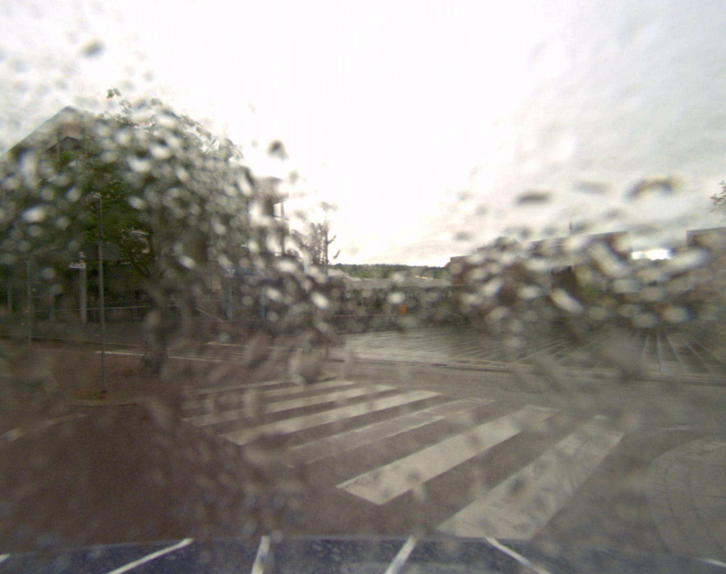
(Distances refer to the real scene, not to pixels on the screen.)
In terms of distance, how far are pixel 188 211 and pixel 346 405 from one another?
498cm

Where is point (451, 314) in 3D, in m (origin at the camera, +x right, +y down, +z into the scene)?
(9.65, 3.36, 55.52)

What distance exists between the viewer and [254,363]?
14.1m

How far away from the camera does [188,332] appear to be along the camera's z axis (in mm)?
20756

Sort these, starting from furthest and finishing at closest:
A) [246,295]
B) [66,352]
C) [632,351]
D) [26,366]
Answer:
[632,351], [246,295], [66,352], [26,366]

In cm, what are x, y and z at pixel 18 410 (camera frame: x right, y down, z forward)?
(-559, 199, 596)

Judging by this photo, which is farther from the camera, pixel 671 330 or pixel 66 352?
pixel 671 330

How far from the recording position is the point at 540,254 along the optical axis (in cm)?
7757

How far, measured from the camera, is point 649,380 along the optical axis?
15.4 m

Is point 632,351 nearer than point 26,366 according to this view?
No

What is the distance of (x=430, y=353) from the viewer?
68.8 ft

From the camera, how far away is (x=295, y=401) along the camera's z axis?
28.6 feet

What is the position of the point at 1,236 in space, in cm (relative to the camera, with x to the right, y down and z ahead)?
(-3134, -457, 3249)

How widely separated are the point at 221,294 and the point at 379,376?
63.6 ft

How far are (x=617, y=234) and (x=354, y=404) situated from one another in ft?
250

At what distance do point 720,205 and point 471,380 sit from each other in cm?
1174

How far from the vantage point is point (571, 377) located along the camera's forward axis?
15619 millimetres

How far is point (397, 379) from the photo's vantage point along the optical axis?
13133 mm

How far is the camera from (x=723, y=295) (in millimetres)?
52654

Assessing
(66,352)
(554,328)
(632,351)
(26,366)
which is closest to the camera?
(26,366)

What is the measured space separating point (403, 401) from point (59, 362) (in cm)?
1040

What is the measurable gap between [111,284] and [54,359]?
17415 millimetres

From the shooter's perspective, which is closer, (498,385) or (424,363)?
(498,385)
